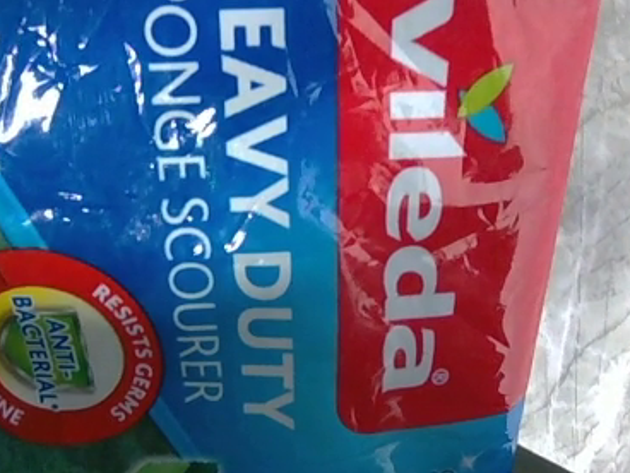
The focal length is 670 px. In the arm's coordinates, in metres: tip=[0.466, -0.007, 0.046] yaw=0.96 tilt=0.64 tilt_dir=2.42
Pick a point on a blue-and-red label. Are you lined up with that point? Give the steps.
Blue-and-red label: at (233, 251)
Going straight down, the gripper lands at: (254, 398)
Offset right in the picture ≈ -0.004 m
Offset up in the picture ≈ 0.044 m
Picture right, in the arm's axes = (cos(yaw), sin(yaw)) = (cos(0.96), sin(0.96)) = (0.574, 0.819)
Picture up, in the arm's axes = (-sin(yaw), cos(yaw)) = (-0.819, 0.574)
Move = offset right × picture right + offset up × picture up = -0.004 × (0.574, 0.819) + 0.044 × (-0.819, 0.574) = (-0.038, 0.022) m
New position = tip + move = (0.466, -0.007) + (-0.038, 0.022) = (0.428, 0.015) m
Distance to move = √((-0.038)² + 0.022²) = 0.044 m
Lined up (within 0.02 m)? 0.044 ≥ 0.02, so no
